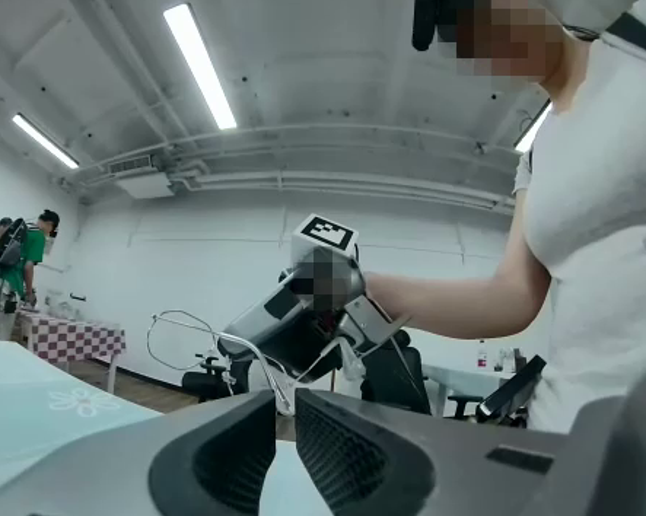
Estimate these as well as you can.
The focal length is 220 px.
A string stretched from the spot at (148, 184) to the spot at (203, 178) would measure 2.9 feet.
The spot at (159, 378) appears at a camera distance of 6.8 feet.
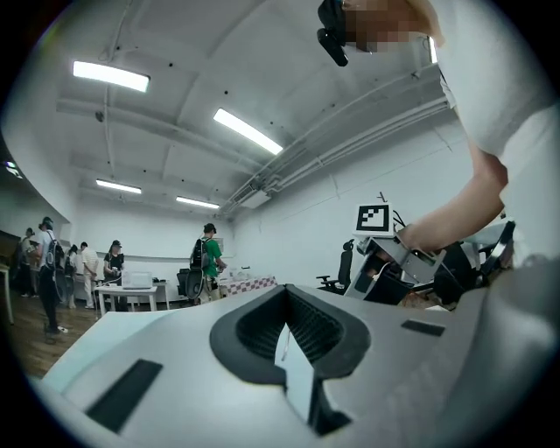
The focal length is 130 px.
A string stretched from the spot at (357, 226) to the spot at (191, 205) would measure 15.2 feet.
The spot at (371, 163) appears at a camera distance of 7.3 feet.
